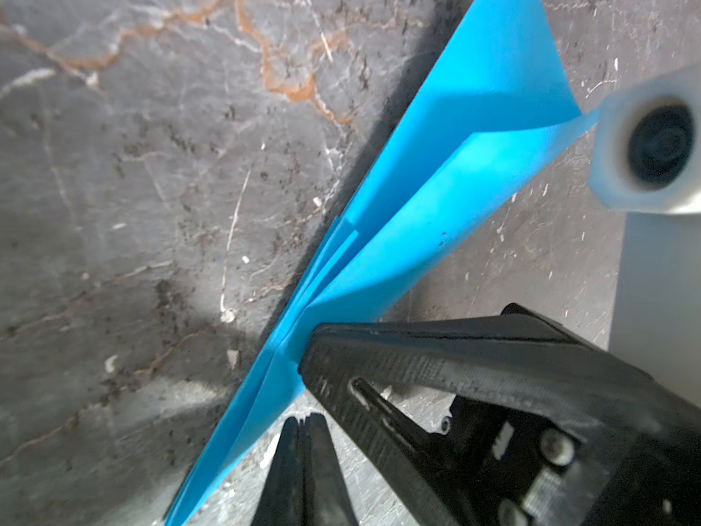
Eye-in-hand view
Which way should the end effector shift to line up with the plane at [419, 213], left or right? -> Hmm, right.
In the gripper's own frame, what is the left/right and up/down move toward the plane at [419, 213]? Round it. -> You'd move 0.04 m to the right and 0.05 m up.
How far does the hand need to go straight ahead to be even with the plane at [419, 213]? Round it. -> 0.03 m or so.
